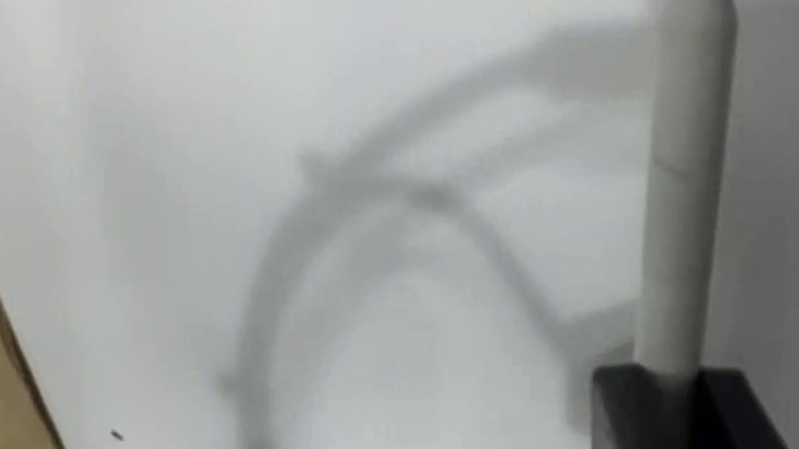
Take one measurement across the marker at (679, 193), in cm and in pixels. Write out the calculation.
Physical size ~ 1.0 cm
Edge pixels: (647, 191), (718, 196)
Apparent size = sqrt((718 - 647)**2 + (196 - 191)**2) = 71 px
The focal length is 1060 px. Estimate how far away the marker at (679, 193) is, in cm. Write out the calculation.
Depth = focal length * physical size / apparent size = 1060 * 1.0 / 71 = 14.9 cm
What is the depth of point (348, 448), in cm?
27.3
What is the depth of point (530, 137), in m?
0.232
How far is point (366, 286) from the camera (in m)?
0.254
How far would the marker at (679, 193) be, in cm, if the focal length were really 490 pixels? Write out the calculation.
Depth = focal length * physical size / apparent size = 490 * 1.0 / 71 = 6.9 cm
